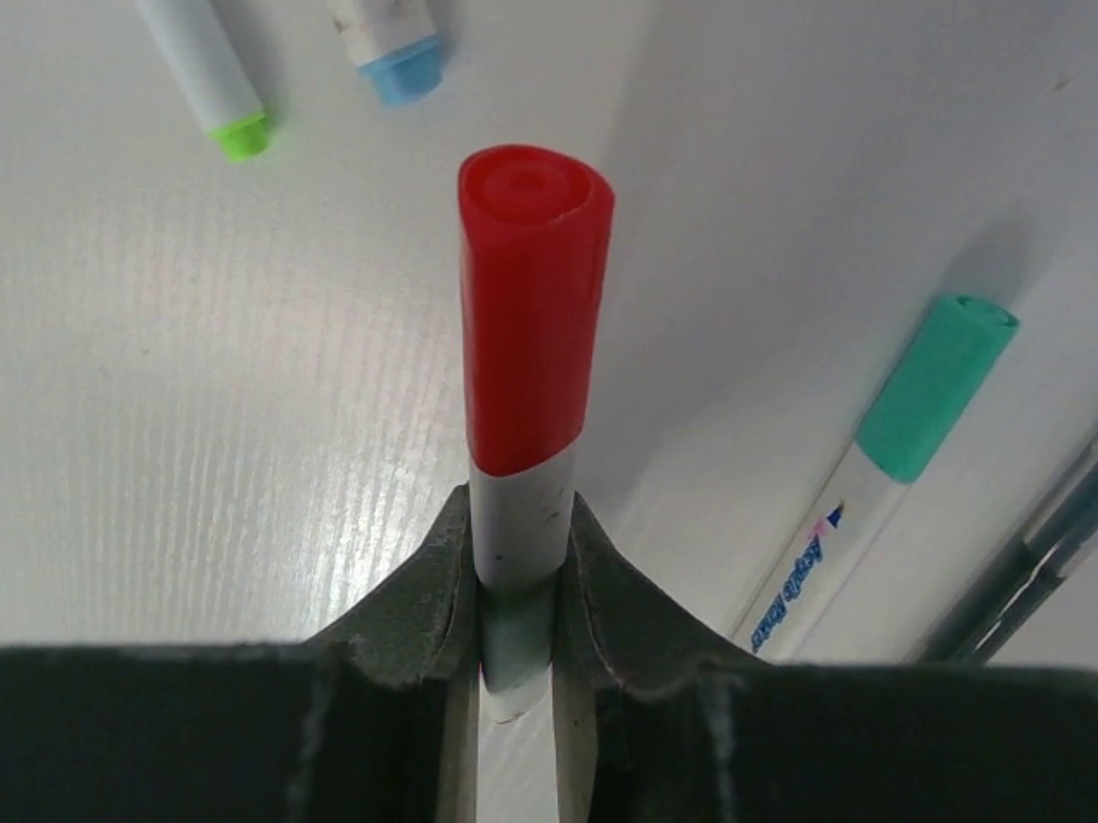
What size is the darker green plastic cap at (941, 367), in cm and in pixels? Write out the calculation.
Actual size ≈ 3.1 cm
Edges: (878, 465), (984, 302)
Size in the image = sqrt((984 - 878)^2 + (465 - 302)^2) = 194 px
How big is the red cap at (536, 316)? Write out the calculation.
Actual size ≈ 3.5 cm
Edges: (536, 148), (536, 463)
Size in the image = 463 - 148 = 315 px
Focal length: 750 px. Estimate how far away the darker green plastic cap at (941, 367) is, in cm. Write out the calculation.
Depth = focal length * actual size / size in the image = 750 * 3.1 / 194 = 12.0 cm
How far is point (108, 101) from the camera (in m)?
0.12
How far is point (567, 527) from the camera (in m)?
0.10
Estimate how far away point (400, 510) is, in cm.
16.5
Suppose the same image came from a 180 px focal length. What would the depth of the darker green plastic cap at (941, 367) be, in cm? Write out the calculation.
Depth = focal length * actual size / size in the image = 180 * 3.1 / 194 = 2.9 cm
